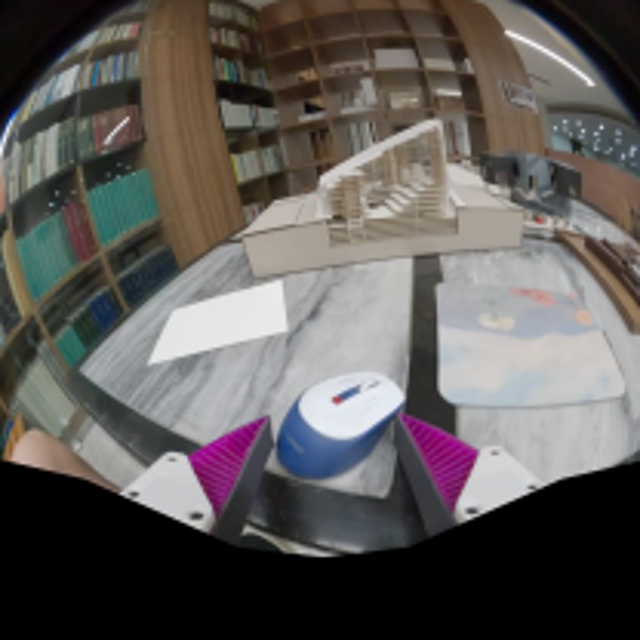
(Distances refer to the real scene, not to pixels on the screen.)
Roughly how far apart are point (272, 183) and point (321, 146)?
123.4cm

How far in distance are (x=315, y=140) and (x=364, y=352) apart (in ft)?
12.480

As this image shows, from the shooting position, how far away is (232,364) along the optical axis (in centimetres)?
29.6

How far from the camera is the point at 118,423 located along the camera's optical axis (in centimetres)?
23.4

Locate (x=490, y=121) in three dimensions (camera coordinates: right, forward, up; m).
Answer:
(1.667, 1.628, 1.928)

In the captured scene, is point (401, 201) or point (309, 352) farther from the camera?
point (401, 201)

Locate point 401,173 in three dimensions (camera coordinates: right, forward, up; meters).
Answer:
(0.165, 0.471, 0.296)

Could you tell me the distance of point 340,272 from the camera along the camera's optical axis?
0.446 metres

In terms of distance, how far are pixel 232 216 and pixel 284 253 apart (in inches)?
64.91

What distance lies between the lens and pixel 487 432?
0.555 ft

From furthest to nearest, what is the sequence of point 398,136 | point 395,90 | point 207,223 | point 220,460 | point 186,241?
point 395,90 > point 207,223 > point 186,241 > point 398,136 > point 220,460

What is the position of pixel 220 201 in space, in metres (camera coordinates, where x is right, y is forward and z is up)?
(-0.713, 1.686, 0.835)

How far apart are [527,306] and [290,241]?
380mm

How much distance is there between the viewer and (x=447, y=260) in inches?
16.58

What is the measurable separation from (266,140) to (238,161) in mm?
911

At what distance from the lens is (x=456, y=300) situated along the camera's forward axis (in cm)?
32.1

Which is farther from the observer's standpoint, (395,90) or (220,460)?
(395,90)

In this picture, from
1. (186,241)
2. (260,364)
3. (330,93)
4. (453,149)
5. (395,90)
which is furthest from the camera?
(453,149)

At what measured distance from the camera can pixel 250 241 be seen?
436 millimetres

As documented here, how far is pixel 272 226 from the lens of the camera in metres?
0.435

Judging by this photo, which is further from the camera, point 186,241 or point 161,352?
point 186,241

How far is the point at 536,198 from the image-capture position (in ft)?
1.640

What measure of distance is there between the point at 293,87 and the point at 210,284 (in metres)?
2.958
